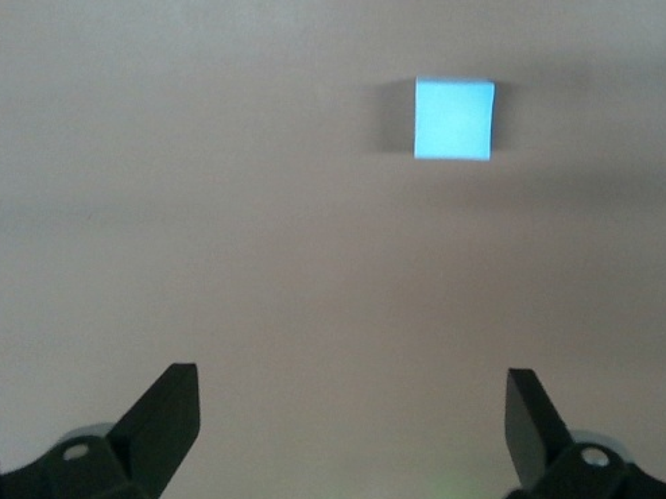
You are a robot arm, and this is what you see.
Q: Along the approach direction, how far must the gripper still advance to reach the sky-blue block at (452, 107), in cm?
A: It's 25.4 centimeters.
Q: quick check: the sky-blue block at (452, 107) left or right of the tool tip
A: The answer is right.
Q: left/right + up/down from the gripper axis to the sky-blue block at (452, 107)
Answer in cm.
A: It's 6.2 centimeters right and 11.3 centimeters up.
